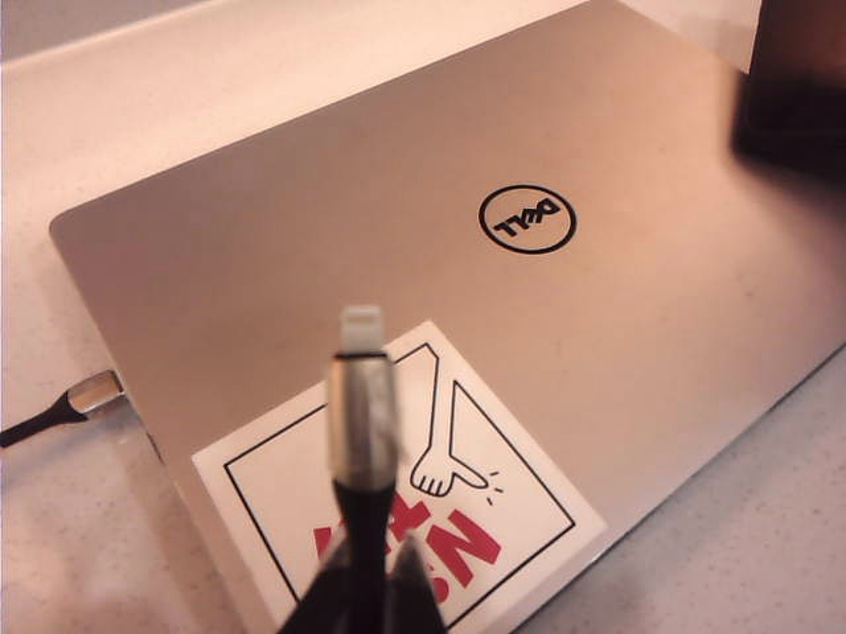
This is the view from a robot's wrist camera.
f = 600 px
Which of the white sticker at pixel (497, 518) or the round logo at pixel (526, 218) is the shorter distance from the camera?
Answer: the white sticker
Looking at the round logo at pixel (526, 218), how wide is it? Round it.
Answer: roughly 0.04 m
